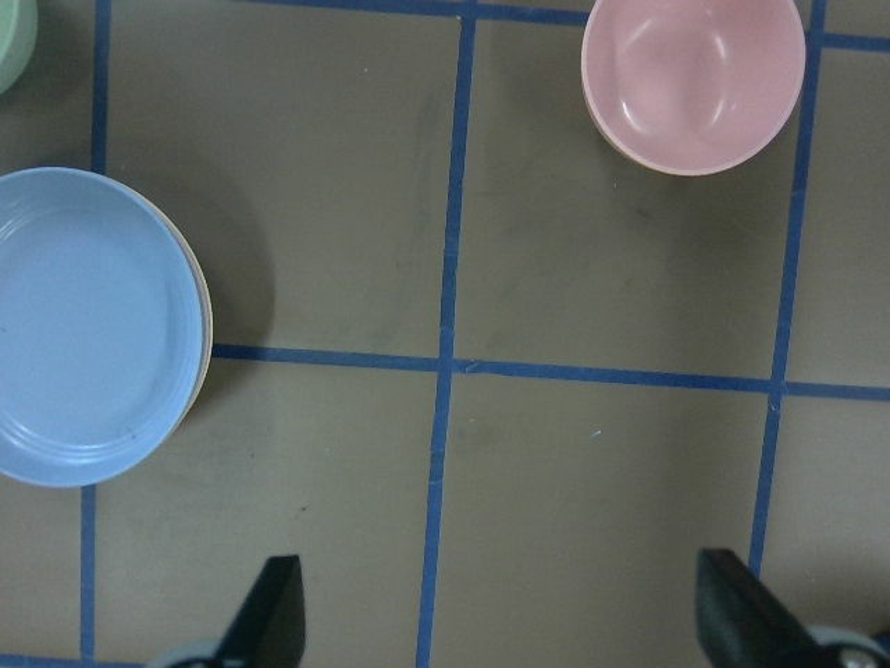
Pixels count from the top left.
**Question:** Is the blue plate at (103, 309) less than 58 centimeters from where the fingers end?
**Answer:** Yes.

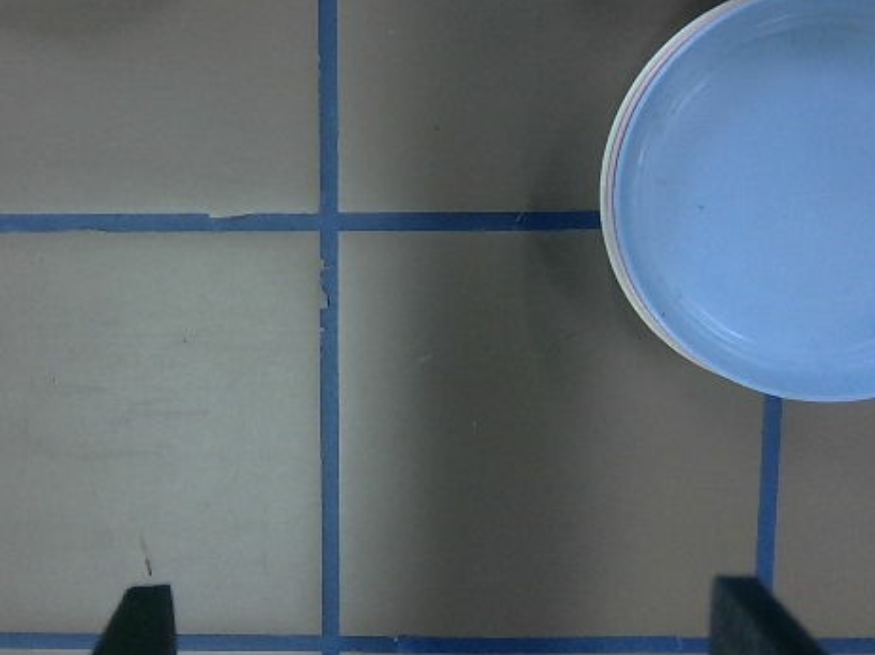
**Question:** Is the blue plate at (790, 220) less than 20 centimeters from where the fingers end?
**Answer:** No.

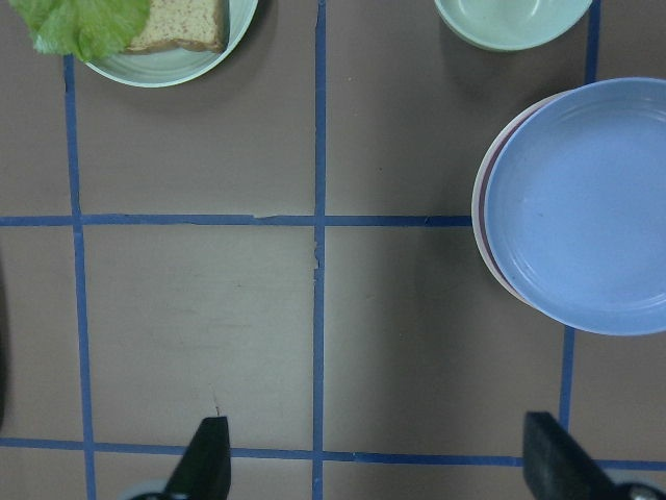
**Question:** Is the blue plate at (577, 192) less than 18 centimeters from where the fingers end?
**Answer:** No.

